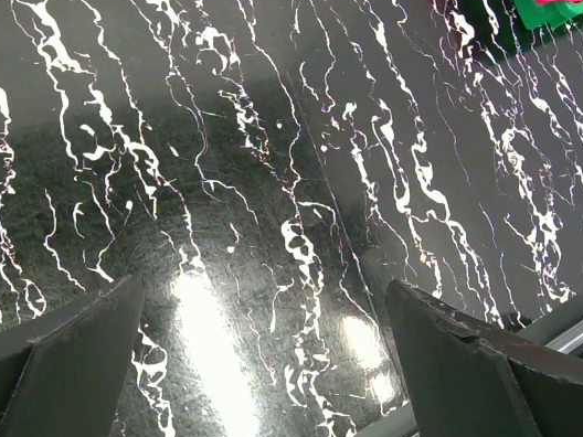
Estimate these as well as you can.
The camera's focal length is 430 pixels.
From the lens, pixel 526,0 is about 0.56 meters away.
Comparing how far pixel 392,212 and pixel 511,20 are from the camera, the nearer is pixel 392,212.
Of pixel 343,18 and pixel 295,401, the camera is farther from pixel 343,18.
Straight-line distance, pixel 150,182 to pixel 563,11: 0.51 meters.
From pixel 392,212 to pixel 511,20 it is 0.33 meters.
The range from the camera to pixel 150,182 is 0.35 meters.
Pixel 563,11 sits 0.52 meters from the camera.
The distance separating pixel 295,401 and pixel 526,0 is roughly 0.55 meters.
